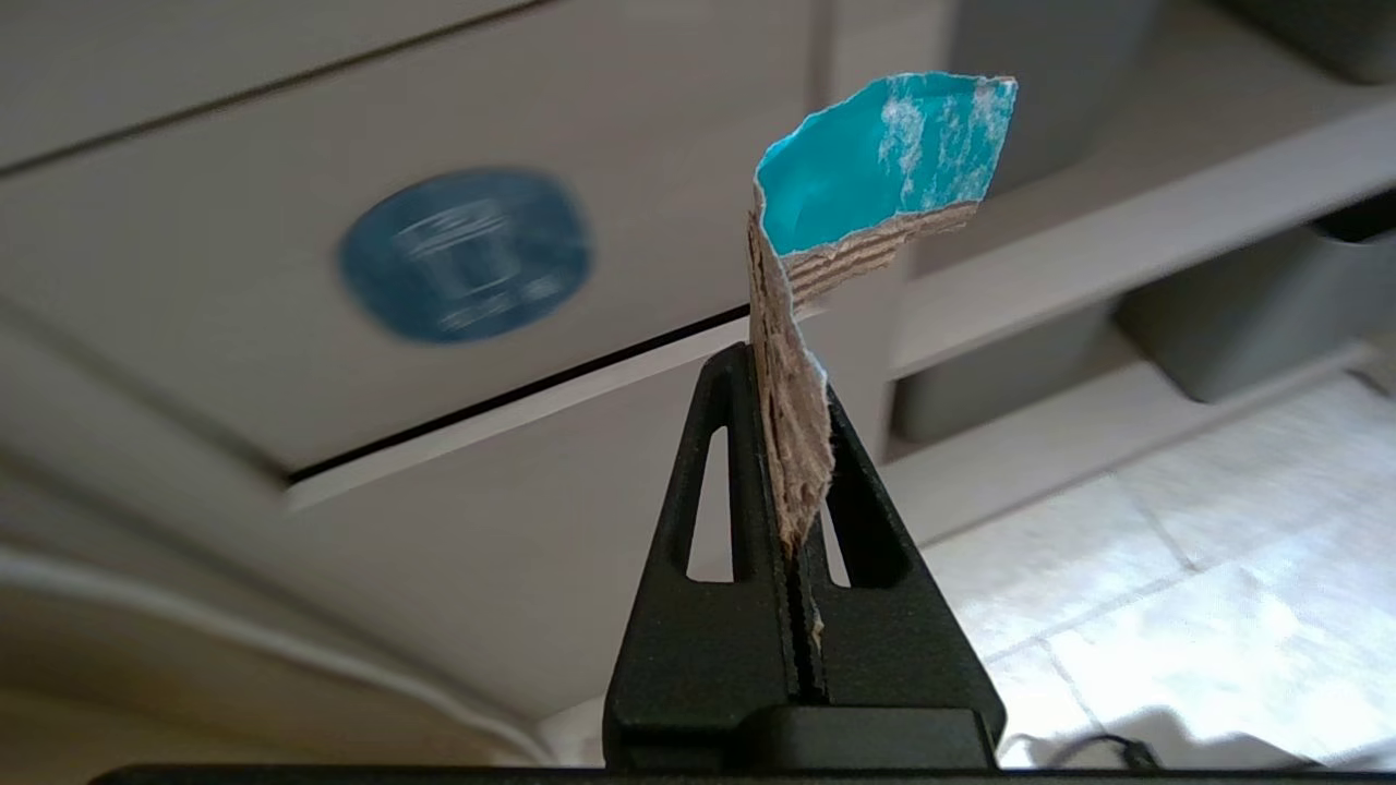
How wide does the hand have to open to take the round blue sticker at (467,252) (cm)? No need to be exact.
10 cm
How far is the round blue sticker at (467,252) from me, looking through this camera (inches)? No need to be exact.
12 in
